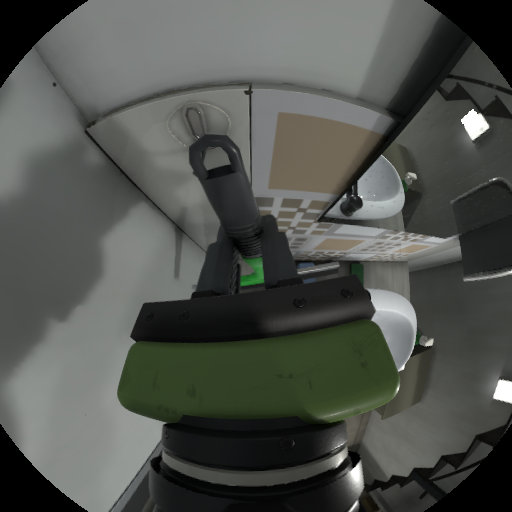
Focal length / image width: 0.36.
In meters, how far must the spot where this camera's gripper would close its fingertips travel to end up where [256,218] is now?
0.05

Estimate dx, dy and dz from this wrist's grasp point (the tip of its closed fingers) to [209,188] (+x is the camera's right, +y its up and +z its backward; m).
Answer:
(-0.015, 0.009, 0.079)

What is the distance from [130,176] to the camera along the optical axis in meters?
0.14

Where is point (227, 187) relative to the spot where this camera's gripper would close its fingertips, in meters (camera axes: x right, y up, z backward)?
(-0.007, 0.010, 0.079)

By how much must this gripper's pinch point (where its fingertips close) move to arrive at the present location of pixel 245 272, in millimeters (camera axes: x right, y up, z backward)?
(-26, -69, -399)

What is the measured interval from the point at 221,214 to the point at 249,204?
0.050 feet

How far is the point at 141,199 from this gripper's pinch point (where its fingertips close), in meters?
0.13

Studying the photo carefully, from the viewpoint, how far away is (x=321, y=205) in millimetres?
205

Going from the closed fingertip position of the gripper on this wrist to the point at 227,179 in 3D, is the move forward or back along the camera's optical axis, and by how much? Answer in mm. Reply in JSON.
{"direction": "back", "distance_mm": 83}

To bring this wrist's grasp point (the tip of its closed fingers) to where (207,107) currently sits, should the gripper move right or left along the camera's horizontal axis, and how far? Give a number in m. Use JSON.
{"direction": "left", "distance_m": 0.023}

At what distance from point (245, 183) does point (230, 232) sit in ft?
0.13

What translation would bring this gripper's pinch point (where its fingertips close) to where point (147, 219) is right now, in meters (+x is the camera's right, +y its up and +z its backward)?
(-0.123, 0.024, -0.036)

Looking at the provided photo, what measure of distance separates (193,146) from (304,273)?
0.758ft

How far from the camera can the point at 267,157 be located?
0.425 ft

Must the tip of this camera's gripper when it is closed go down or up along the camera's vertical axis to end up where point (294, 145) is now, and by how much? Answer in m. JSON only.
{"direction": "up", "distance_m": 0.060}

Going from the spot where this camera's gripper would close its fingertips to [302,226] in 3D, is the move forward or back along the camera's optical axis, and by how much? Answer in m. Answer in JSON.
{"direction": "forward", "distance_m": 0.124}

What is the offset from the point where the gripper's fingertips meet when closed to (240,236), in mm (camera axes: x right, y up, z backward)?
(-4, -7, 39)

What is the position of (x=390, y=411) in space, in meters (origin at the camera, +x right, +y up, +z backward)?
(0.816, -0.943, -0.611)

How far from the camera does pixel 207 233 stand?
12.50 inches

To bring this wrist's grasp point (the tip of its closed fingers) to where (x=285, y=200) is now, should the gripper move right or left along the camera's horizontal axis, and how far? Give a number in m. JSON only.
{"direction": "right", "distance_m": 0.038}
